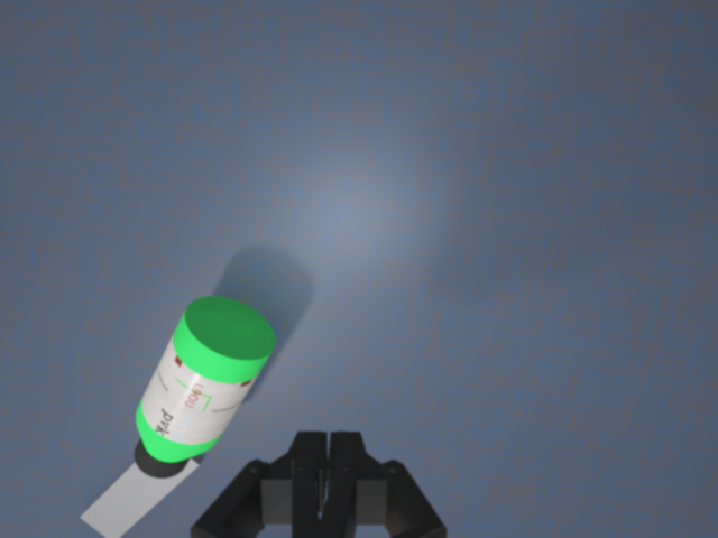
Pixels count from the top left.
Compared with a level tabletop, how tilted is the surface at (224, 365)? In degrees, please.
24 degrees
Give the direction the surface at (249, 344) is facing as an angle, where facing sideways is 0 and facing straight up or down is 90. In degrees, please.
0 degrees
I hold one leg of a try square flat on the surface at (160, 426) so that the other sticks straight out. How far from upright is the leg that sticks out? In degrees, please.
8 degrees
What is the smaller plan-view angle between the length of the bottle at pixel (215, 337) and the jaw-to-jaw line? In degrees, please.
60 degrees
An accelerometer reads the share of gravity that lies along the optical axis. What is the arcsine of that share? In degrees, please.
70 degrees
